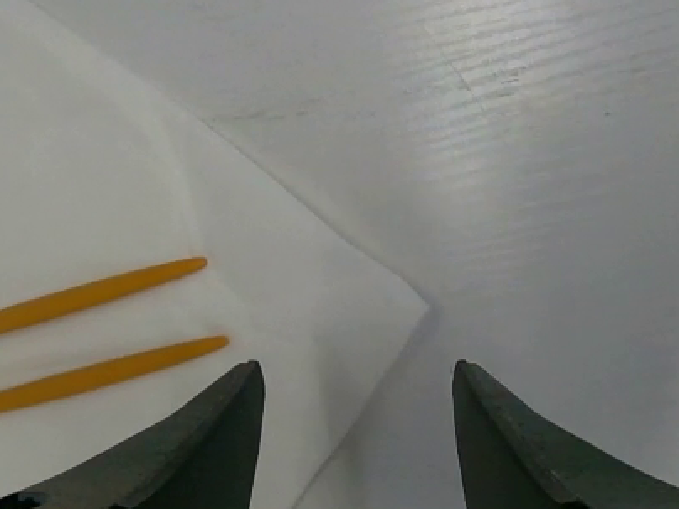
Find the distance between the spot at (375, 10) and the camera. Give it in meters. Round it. 0.19 m.
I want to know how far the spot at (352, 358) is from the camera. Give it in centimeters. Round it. 20 cm.
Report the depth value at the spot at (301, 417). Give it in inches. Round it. 8 in.
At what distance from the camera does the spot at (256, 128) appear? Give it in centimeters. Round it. 20 cm.
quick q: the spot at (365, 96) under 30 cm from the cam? Yep.
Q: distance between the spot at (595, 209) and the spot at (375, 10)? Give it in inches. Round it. 3 in.
